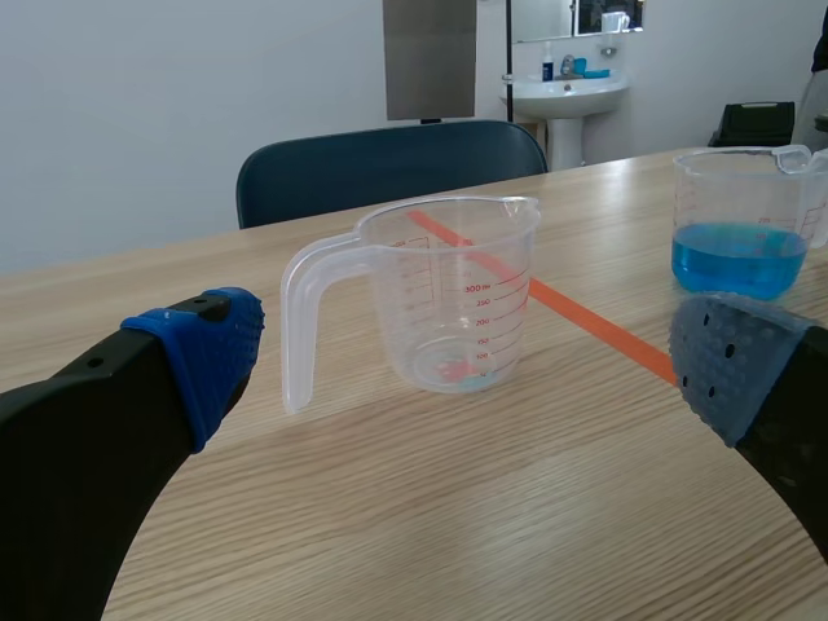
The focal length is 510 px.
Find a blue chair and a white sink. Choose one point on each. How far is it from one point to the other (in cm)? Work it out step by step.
Blue chair: at (390, 170), depth ≈ 72.3 cm
White sink: at (563, 95), depth ≈ 202.4 cm
Difference across the image ≈ 92.6 cm
Depth difference = 202.4 − 72.3 = 130.1 cm
Distance = √(difference across the image² + depth difference²) = √(92.6² + 130.1²) = 159.7 cm
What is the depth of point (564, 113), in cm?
206.7
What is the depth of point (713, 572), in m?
0.167
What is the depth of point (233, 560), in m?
0.187
